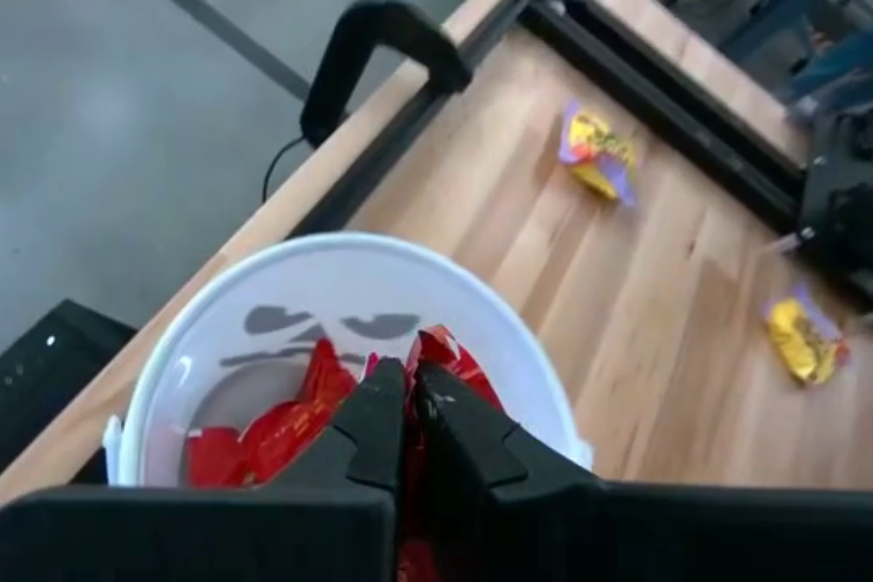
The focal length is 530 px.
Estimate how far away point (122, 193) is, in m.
1.170
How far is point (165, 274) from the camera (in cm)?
113.8
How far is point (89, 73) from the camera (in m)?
1.254
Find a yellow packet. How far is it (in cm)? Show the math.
Pixel: (805, 337)
Edges: (778, 300), (832, 375)
Span in the image = sqrt((832 - 778)^2 + (375 - 300)^2) = 92 px
Actual span ≈ 7.0 cm
Distance from the camera = focal length * actual span / span in the image = 530 * 7.0 / 92 = 40.3 cm
